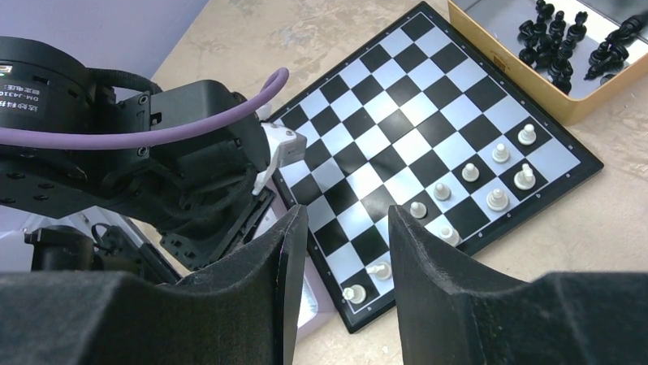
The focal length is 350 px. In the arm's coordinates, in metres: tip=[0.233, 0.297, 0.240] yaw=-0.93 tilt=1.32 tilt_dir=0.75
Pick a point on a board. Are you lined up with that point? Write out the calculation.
Board: at (408, 115)
Spot straight below the gripper: (431, 274)
Error right in the image ≈ -0.010 m
Error up in the image ≈ 0.171 m
Image right, in the arm's axes = (cos(yaw), sin(yaw)) = (cos(-0.93), sin(-0.93)) = (0.598, -0.802)
Image up, in the arm's axes = (-sin(yaw), cos(yaw)) = (0.802, 0.598)
Move = error right · image right + error up · image up = -0.010 · (0.598, -0.802) + 0.171 · (0.802, 0.598) = (0.131, 0.110) m
Goal = tip + move = (0.233, 0.297) + (0.131, 0.110) = (0.364, 0.407) m
Length of the move = √(0.131² + 0.110²) = 0.171 m
Lined up (within 0.02 m)? 0.171 ≥ 0.02, so no
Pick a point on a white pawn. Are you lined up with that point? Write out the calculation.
White pawn: at (527, 133)
Spot straight below the gripper: (431, 274)
Error right in the image ≈ 0.102 m
Error up in the image ≈ 0.118 m
Image right, in the arm's axes = (cos(yaw), sin(yaw)) = (cos(-0.93), sin(-0.93)) = (0.598, -0.802)
Image up, in the arm's axes = (-sin(yaw), cos(yaw)) = (0.802, 0.598)
Move = error right · image right + error up · image up = 0.102 · (0.598, -0.802) + 0.118 · (0.802, 0.598) = (0.156, -0.011) m
Goal = tip + move = (0.233, 0.297) + (0.156, -0.011) = (0.389, 0.286) m
Length of the move = √(0.156² + (-0.011)²) = 0.156 m
Lined up (within 0.02 m)? 0.156 ≥ 0.02, so no
